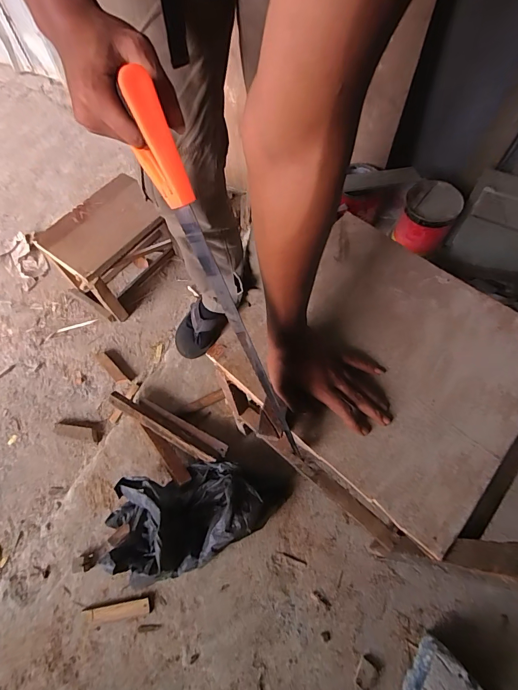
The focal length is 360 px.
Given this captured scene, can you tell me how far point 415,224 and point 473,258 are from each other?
0.654 ft

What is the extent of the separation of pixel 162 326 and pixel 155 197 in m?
0.512

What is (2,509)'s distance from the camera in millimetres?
863

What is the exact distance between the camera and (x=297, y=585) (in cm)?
74.9

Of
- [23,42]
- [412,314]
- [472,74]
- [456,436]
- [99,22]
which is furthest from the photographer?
[23,42]

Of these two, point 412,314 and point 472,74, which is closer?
point 412,314

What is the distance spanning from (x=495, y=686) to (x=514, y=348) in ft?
2.173

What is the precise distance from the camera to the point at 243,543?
2.579ft

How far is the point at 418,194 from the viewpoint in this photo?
3.283 feet

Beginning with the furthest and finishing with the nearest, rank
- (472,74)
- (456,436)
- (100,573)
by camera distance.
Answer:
(472,74)
(100,573)
(456,436)

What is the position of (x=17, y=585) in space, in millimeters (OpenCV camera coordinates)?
(-507, 506, 762)

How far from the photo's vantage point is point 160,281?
3.752 feet

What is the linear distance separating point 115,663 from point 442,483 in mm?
719

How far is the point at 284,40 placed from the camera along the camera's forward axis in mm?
178

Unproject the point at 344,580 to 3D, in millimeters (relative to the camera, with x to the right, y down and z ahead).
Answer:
(177, 488, 751)

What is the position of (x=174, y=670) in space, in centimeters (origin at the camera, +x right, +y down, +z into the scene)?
(-16.2, 62.5, 69.6)

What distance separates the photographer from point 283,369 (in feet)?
1.490

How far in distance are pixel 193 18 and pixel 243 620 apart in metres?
0.974

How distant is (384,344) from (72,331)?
921 millimetres

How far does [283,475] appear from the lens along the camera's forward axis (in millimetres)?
841

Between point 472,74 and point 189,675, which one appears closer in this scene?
point 189,675

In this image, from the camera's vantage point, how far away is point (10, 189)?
1.356 meters

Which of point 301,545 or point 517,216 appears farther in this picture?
point 517,216
